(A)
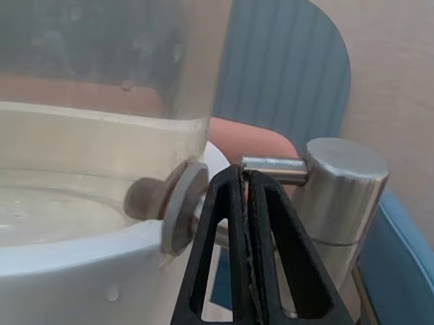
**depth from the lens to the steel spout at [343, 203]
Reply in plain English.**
Maybe 136 millimetres.

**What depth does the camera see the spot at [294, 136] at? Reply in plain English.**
It's roughly 1042 millimetres from the lens.

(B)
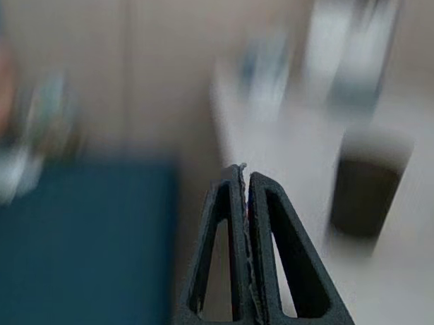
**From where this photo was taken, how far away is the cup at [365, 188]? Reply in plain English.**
The depth is 512 millimetres.

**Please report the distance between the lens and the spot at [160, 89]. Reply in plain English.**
It's roughly 1532 millimetres from the lens.

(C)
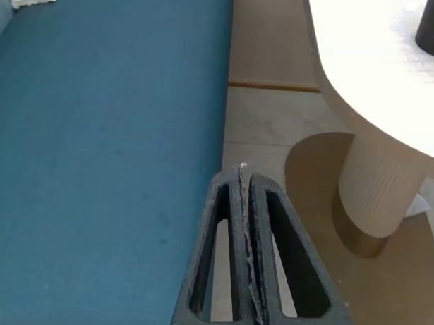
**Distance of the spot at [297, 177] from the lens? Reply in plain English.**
It's about 1423 millimetres away.

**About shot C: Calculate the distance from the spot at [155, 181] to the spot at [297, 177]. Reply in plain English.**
Just about 803 millimetres.

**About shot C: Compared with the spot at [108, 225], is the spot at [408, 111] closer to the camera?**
Yep.

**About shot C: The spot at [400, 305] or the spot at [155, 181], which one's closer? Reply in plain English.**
The spot at [155, 181], it seems.

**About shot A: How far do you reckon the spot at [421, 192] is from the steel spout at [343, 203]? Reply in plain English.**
Estimated: 1021 millimetres.

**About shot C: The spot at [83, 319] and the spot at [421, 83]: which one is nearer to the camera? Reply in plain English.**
The spot at [421, 83] sits closer.

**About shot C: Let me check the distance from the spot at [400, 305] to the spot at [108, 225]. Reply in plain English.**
Approximately 830 millimetres.

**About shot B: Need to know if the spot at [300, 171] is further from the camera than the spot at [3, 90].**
Nope.

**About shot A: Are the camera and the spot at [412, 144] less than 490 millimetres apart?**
Nope.

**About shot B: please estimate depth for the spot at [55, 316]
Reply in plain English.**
Roughly 769 millimetres from the viewpoint.

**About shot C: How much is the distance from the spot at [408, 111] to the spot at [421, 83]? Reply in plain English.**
Approximately 50 millimetres.

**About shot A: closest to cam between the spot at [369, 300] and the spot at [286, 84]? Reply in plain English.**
The spot at [369, 300] is closest.

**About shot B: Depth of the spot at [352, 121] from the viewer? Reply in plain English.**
It's about 1054 millimetres away.

